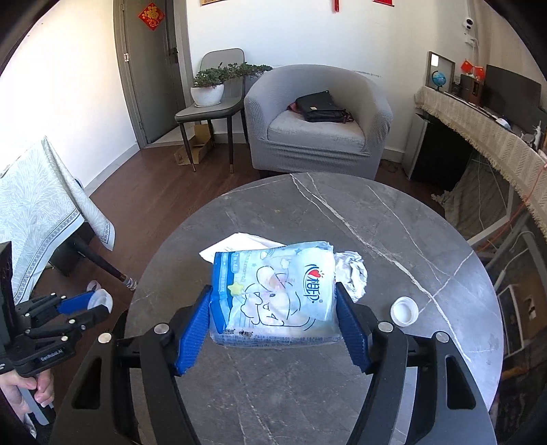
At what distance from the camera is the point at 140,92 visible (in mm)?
1527

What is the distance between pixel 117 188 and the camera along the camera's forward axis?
1339 millimetres

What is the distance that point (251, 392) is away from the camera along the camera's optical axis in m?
0.136

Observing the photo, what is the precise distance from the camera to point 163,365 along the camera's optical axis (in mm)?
52

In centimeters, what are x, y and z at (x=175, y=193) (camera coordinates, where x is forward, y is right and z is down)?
(120.4, -61.2, -23.2)

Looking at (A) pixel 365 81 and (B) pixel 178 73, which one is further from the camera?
(B) pixel 178 73

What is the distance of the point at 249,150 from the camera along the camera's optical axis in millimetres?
1552

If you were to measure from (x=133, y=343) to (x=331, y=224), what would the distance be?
24.8 centimetres

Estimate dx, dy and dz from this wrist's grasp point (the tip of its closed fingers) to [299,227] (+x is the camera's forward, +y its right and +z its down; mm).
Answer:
(134, 33, -41)

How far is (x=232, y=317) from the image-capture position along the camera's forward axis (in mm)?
96

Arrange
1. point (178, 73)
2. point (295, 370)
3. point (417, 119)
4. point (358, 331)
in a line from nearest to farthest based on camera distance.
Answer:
point (358, 331) → point (295, 370) → point (417, 119) → point (178, 73)

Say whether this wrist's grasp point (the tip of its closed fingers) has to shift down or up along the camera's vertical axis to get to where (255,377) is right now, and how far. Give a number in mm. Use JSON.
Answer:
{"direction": "down", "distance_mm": 87}

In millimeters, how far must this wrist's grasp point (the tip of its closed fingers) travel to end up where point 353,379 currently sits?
115

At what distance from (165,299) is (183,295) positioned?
0.022 metres

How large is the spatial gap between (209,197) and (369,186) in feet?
3.270

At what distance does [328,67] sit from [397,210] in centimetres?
128.7

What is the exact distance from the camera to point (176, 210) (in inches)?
42.95

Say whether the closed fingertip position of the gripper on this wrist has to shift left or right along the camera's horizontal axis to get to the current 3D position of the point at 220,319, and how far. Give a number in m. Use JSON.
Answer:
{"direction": "left", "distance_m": 0.028}

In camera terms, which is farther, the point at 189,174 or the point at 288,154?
the point at 189,174

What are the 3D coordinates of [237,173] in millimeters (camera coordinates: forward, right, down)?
(1323, -235, -378)

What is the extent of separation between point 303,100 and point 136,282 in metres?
1.329

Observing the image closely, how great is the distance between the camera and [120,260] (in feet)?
2.818

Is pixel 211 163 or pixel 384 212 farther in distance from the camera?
pixel 211 163

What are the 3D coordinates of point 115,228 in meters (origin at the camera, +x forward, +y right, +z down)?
(1.017, -0.959, -0.015)

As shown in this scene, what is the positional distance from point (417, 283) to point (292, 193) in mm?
214

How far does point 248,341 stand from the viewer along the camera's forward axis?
0.092 m

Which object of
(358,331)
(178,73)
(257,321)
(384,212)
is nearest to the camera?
(358,331)
